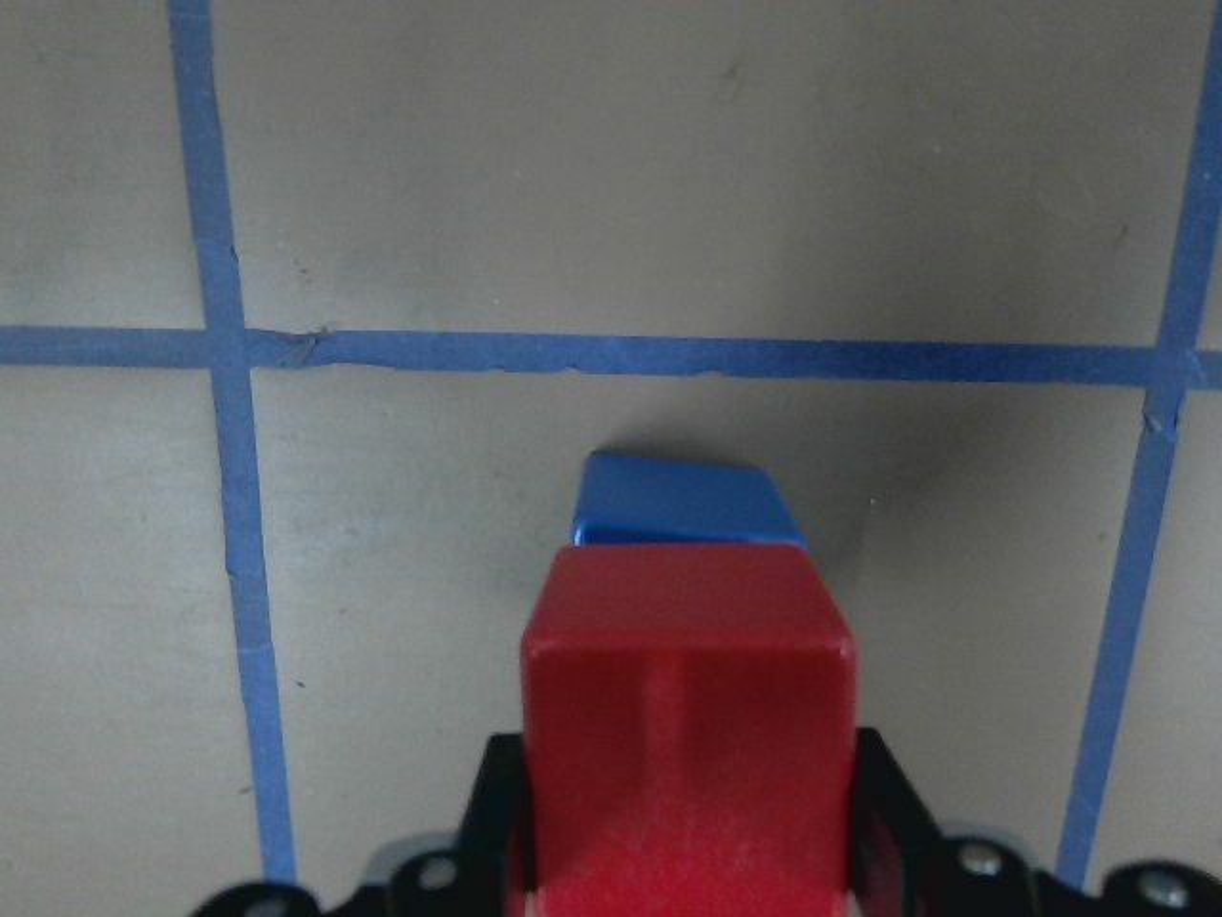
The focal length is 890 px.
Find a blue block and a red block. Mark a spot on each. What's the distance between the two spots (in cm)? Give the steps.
Blue block: pixel (678, 501), depth ≈ 20.1 cm
Red block: pixel (686, 747), depth ≈ 13.6 cm
Offset across the image ≈ 3.5 cm
Depth offset = 20.1 − 13.6 = 6.5 cm
Total distance = √(offset across the image² + depth offset²) = √(3.5² + 6.5²) = 7.4 cm
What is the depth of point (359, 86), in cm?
20.7
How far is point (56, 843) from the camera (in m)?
0.27
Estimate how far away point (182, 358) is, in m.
0.23
